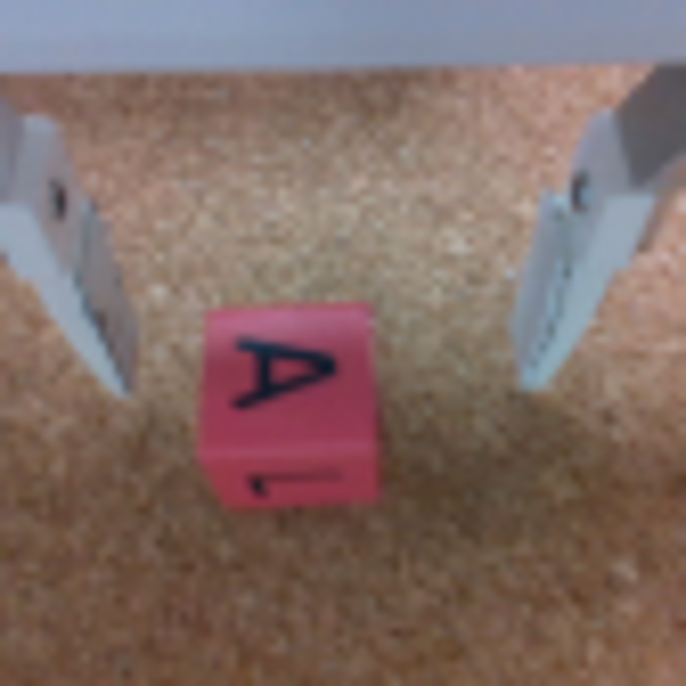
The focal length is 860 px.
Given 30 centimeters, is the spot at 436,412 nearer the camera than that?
yep
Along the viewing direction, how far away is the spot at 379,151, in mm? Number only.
237
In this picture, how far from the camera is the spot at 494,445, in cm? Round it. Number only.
19
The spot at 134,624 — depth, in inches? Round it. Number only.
7
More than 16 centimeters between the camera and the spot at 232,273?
yep
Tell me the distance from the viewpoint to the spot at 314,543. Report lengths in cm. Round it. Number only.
18
